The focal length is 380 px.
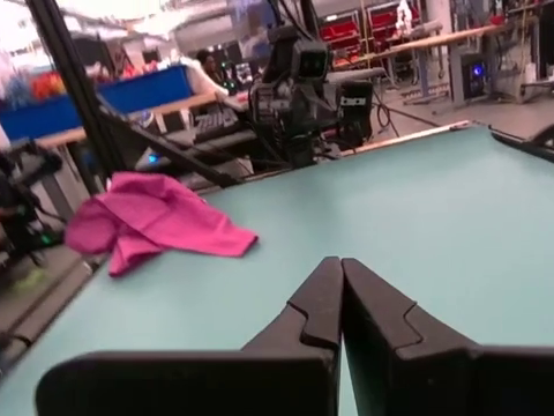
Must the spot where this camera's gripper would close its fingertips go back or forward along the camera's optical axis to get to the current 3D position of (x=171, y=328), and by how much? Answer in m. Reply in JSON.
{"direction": "forward", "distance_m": 0.281}

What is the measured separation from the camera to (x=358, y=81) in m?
0.58

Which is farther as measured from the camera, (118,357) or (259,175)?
(259,175)

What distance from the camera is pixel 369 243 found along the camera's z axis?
1.452 feet

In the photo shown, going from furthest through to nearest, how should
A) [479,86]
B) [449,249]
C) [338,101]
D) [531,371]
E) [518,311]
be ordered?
[479,86] → [338,101] → [449,249] → [518,311] → [531,371]

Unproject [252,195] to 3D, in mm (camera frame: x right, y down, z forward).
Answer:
(-45, -22, 701)

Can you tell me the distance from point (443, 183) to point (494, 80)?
165.86 inches

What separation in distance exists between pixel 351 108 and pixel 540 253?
354 millimetres

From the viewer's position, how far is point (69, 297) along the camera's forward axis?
50.5 centimetres

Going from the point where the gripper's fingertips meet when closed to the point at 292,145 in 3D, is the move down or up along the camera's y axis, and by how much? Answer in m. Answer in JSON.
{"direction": "up", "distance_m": 0.145}

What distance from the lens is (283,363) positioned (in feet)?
0.12

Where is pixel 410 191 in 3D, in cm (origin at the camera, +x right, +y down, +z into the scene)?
(20.1, -2.5, 54.9)

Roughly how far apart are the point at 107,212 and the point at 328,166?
0.41 meters

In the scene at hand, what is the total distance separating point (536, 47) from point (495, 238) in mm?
4372

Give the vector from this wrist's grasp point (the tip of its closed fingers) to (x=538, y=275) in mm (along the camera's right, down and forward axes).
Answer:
(213, 41, 203)

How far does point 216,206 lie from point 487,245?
46.0 cm

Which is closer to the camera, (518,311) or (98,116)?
(518,311)

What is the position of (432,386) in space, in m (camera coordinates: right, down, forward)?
(0.019, 0.022, 0.045)

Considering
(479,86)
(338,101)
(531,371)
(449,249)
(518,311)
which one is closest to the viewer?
(531,371)

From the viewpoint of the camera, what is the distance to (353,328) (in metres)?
0.08

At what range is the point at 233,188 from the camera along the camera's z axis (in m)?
0.76

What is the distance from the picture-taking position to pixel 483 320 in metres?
0.28

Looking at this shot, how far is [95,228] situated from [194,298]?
286 mm

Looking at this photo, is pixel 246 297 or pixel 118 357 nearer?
pixel 118 357

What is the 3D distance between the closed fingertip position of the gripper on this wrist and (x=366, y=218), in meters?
0.41

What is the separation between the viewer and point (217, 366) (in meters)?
0.04

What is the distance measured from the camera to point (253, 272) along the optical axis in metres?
0.45
